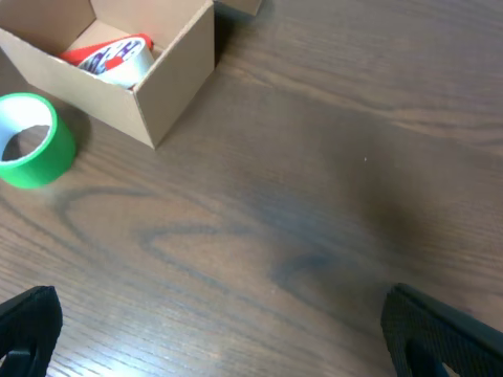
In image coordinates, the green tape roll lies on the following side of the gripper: left.
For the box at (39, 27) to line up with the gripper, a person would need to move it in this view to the right.
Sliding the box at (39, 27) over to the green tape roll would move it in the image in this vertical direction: down.
